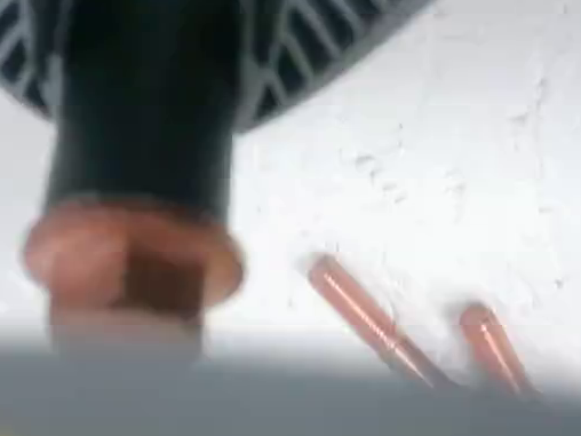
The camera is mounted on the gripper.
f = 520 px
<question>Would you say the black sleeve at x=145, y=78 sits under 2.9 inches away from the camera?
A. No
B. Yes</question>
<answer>A</answer>
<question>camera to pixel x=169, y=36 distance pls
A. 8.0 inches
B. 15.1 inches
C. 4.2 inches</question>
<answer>C</answer>
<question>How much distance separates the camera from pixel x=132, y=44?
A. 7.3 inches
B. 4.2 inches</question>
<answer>B</answer>
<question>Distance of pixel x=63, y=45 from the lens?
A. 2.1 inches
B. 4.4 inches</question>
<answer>B</answer>
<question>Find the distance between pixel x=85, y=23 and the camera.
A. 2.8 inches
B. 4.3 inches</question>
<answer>B</answer>
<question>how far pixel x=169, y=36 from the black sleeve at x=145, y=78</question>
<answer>0.5 inches</answer>
